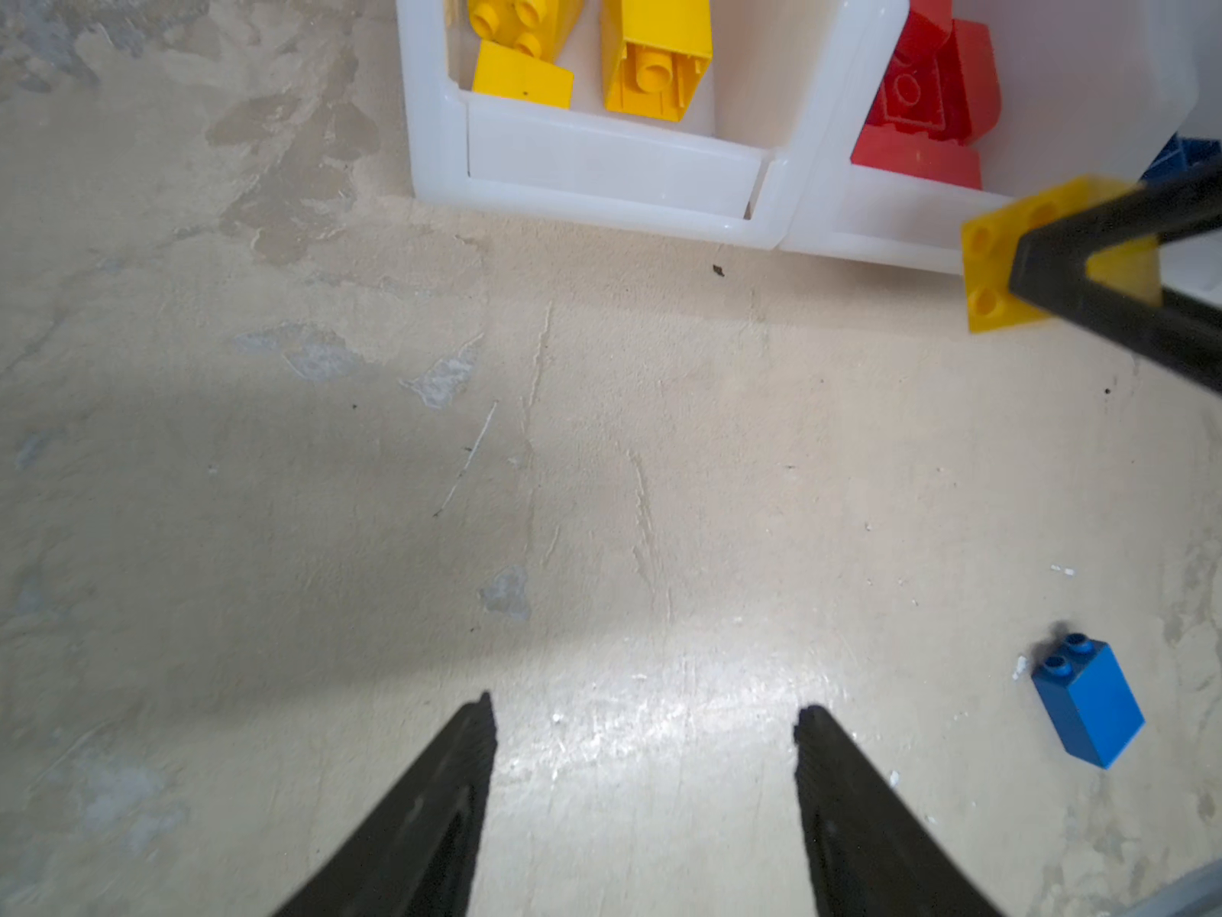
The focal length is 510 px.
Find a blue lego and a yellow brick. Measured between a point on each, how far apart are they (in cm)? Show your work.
Blue lego: at (1081, 685), depth ≈ 21.5 cm
Yellow brick: at (1127, 265), depth ≈ 13.0 cm
Gap across the image ≈ 14.9 cm
Depth gap = 21.5 − 13.0 = 8.5 cm
Total distance = √(gap across the image² + depth gap²) = √(14.9² + 8.5²) = 17.2 cm
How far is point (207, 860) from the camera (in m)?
0.139
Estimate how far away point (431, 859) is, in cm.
7.0
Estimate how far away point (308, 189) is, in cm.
16.5
